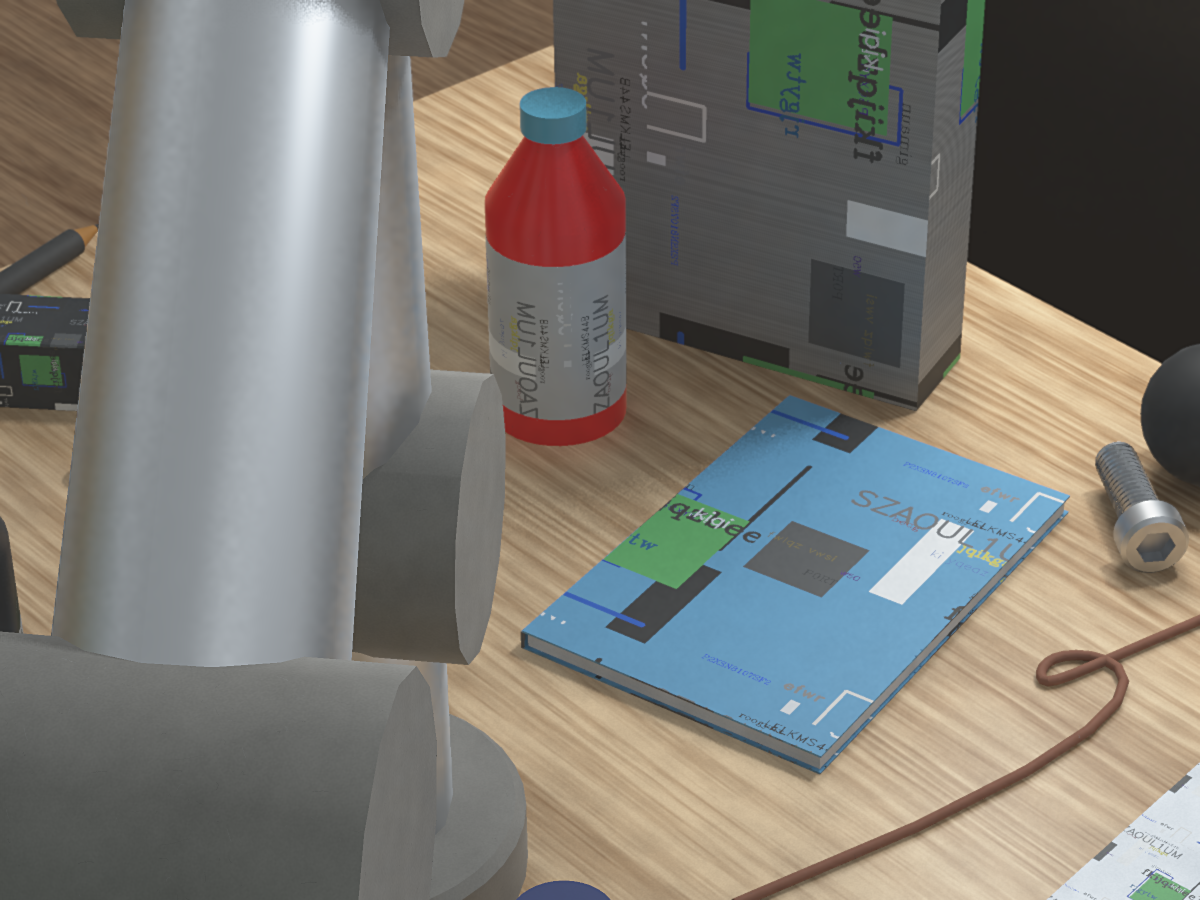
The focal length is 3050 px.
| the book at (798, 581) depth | 1.3 m |
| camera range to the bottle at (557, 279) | 1.4 m |
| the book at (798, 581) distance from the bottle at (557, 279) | 0.2 m |
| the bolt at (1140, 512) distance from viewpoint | 1.3 m |
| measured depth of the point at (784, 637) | 1.3 m |
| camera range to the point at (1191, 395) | 1.4 m |
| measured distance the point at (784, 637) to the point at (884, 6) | 0.3 m |
